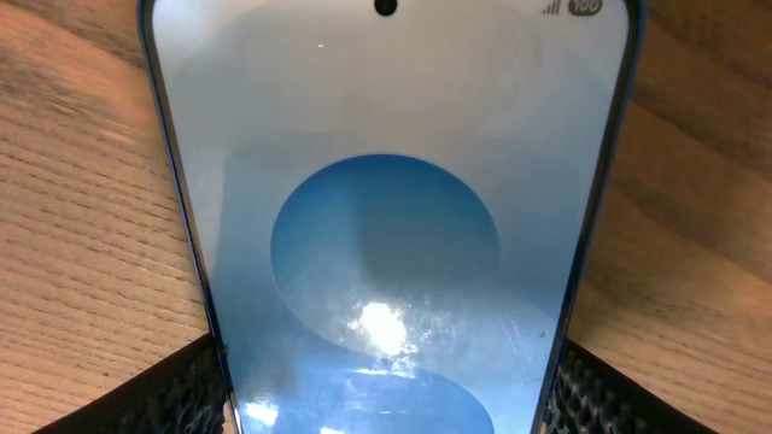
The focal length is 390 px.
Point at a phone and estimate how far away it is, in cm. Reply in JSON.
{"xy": [390, 127], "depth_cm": 6.5}
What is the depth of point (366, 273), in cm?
7.7
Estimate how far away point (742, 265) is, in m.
0.085
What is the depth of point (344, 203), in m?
0.071
